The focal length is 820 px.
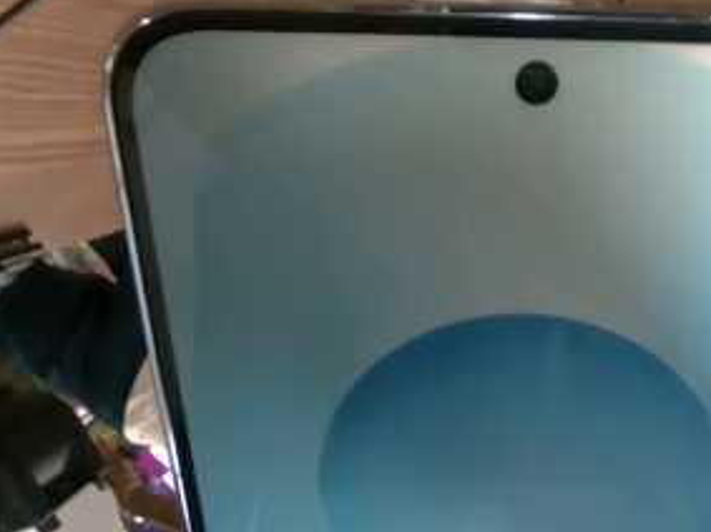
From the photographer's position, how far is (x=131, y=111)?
2.83 inches

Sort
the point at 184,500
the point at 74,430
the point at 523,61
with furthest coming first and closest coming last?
1. the point at 74,430
2. the point at 184,500
3. the point at 523,61

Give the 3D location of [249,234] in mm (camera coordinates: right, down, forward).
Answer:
(-9, -3, 74)

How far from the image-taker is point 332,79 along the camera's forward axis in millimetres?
68

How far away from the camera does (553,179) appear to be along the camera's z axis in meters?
0.07

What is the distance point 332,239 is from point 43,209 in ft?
1.98

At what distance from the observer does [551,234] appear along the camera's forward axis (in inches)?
2.69

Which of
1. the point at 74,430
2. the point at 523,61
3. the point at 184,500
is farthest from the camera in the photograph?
the point at 74,430

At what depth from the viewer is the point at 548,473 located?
0.254 feet

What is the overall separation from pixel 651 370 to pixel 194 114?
0.149 feet

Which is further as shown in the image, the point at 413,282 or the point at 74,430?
the point at 74,430

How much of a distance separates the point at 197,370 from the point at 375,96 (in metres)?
0.03

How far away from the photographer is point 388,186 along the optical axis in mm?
70

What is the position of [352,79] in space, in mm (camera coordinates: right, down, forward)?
(0, -15, 67)

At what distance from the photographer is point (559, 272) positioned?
69 mm

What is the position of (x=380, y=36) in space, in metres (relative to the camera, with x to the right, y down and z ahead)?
(0.002, -0.018, 0.066)

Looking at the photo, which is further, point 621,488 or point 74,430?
point 74,430

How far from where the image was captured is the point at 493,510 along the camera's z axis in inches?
3.15

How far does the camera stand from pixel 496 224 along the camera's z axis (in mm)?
69

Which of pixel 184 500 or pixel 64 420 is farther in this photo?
pixel 64 420

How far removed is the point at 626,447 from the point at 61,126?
494mm

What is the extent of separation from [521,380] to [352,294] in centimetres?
1.7
